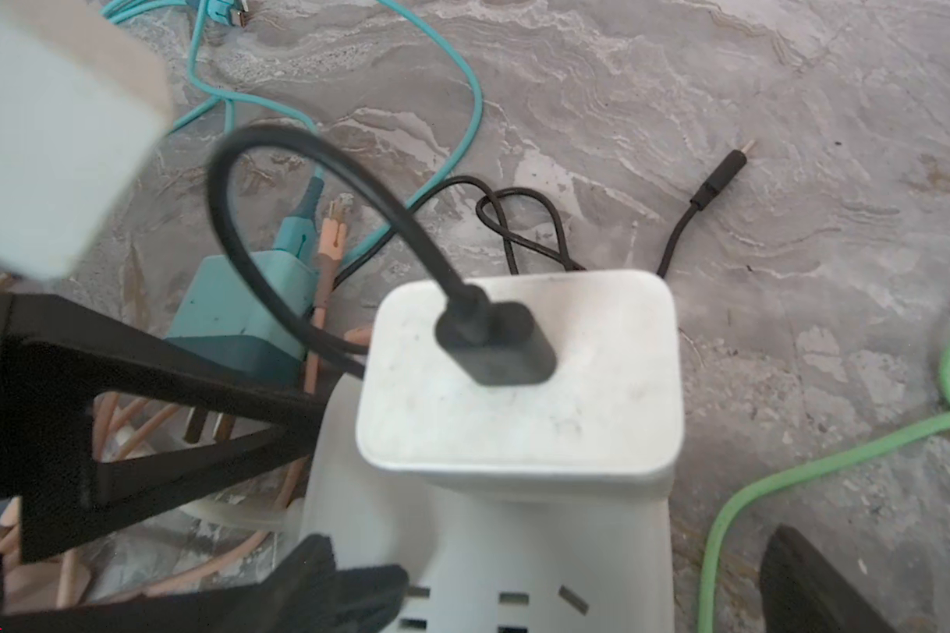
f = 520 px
If the white power socket @ column 618, row 583 gets picked up only if it is not closer to the camera than the white charger plug @ column 594, row 422, does the white power socket @ column 618, row 583 get picked up?
[a] no [b] yes
[b] yes
If the camera moved only as far as the white power socket @ column 618, row 583 is away, would it still fall short of the white charger plug @ column 594, row 422?
[a] no [b] yes
[a] no
To hide the white power socket @ column 618, row 583, which half of the photo should you cover, the left or right?
[a] left [b] right
[b] right
